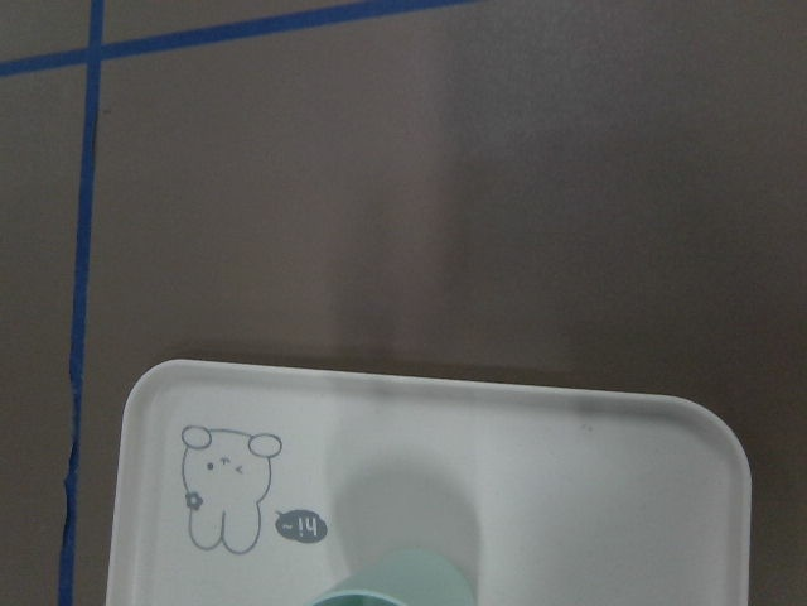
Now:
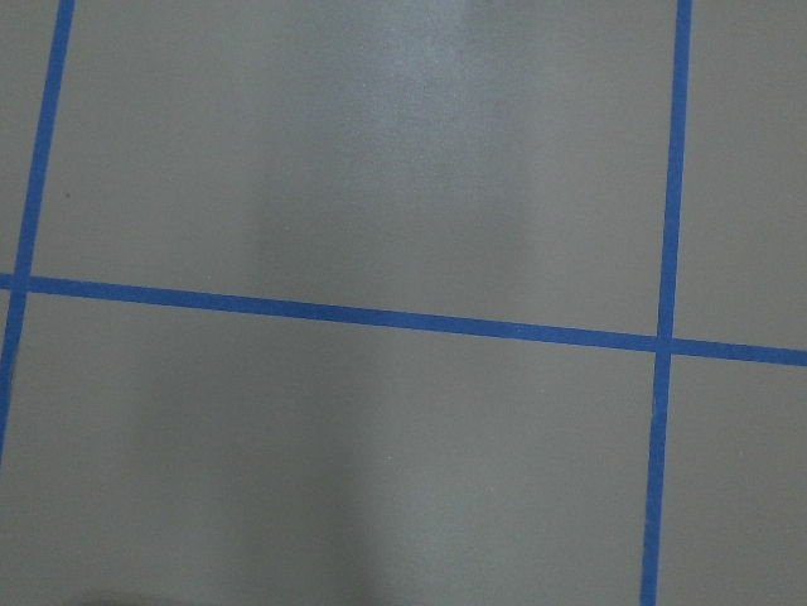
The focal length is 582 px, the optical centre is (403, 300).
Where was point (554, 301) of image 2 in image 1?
out of view
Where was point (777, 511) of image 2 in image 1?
out of view
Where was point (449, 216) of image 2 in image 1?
out of view
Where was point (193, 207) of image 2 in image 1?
out of view
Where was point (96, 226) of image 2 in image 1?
out of view
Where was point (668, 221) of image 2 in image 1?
out of view
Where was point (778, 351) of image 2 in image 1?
out of view
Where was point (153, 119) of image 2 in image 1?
out of view
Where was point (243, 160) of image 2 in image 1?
out of view
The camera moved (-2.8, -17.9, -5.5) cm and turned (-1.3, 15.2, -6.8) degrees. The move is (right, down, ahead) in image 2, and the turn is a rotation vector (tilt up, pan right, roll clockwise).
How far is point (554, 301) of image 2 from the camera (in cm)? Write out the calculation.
Match in image 1: out of view, so can't triangulate
Depth by eye ≈ 36.6 cm
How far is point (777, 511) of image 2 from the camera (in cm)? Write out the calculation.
Match in image 1: out of view, so can't triangulate
Depth by eye ≈ 36.1 cm
